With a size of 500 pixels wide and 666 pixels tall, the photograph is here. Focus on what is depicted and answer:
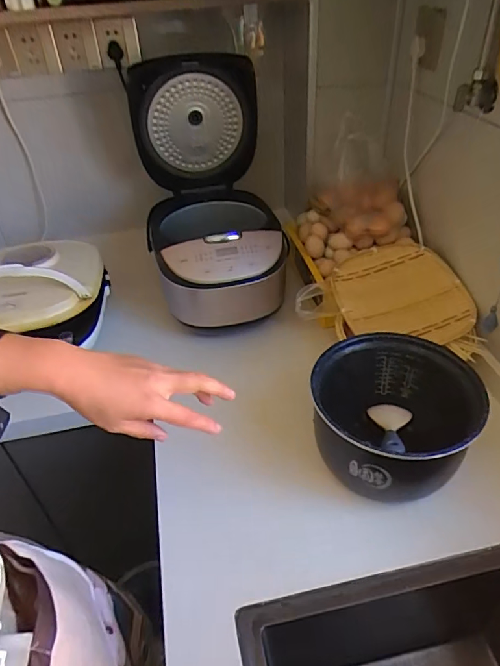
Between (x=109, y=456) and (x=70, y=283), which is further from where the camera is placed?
(x=109, y=456)

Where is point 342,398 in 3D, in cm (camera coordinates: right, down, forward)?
(15.0, 10.6, 74.8)

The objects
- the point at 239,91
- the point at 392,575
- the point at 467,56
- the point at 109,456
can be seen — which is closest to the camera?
the point at 392,575

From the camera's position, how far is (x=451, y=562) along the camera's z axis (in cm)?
59.2

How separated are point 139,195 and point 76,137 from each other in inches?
8.17

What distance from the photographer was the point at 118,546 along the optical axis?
3.511ft

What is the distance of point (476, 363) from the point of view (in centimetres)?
77.0

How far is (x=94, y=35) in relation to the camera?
3.299 ft

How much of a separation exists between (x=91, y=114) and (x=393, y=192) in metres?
0.728

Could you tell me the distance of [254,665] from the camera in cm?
51.6

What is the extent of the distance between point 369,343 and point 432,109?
45.4 centimetres

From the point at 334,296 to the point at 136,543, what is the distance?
0.733 meters

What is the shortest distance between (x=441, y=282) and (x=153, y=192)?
677 mm

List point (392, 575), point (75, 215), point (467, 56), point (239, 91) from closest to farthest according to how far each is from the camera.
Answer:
point (392, 575)
point (467, 56)
point (239, 91)
point (75, 215)

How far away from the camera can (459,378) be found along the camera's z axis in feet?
2.235

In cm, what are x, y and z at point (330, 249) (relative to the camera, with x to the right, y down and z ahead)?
(17.5, -18.2, 100.4)

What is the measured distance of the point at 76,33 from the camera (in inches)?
38.25

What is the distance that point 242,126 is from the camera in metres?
0.984

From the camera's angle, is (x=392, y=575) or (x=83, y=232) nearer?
(x=392, y=575)

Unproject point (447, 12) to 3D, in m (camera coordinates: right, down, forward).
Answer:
(0.343, -0.558, 0.802)

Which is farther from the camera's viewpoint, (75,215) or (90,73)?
(75,215)

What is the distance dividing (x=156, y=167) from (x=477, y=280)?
754mm

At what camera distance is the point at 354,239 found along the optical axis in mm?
959
